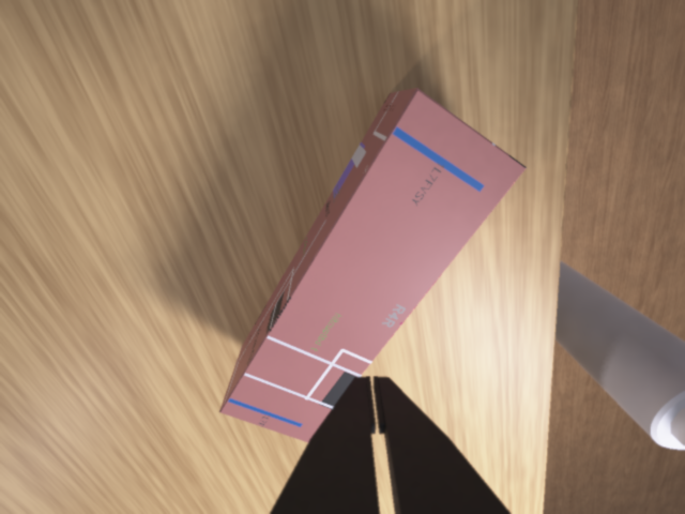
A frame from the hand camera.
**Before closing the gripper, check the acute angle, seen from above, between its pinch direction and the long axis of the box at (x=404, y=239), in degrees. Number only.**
59

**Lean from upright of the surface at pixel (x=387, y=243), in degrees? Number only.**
90

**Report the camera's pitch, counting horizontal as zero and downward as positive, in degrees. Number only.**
65

